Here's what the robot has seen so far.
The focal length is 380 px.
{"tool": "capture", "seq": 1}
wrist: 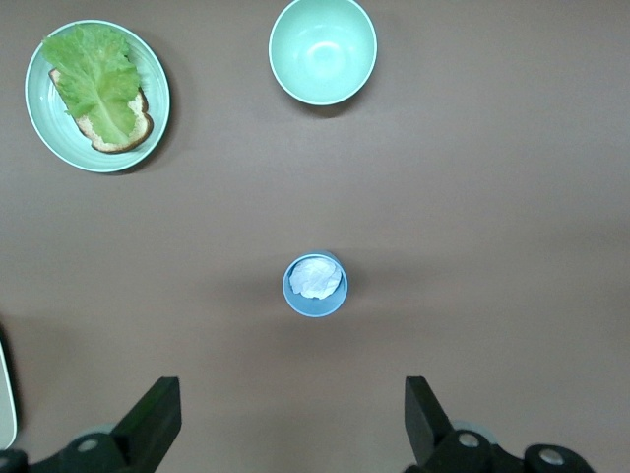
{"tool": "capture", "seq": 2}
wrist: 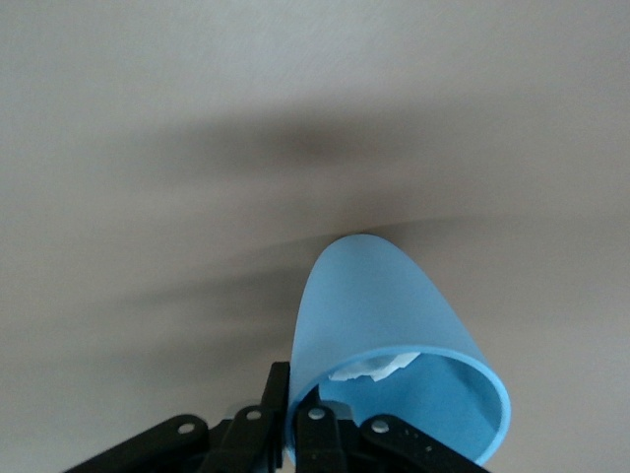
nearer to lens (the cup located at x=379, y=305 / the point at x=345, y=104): The cup located at x=379, y=305
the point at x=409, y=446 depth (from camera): 0.100 m
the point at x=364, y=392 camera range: 0.189 m
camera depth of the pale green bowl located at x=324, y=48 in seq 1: 0.516 m
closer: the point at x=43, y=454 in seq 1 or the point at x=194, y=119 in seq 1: The point at x=194, y=119 in seq 1
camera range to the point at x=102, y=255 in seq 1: 0.575 m
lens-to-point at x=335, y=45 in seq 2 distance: 0.181 m
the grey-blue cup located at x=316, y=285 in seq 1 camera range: 0.529 m
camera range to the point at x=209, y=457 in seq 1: 0.615 m
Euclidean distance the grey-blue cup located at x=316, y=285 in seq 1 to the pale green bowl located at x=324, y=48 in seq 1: 0.323 m
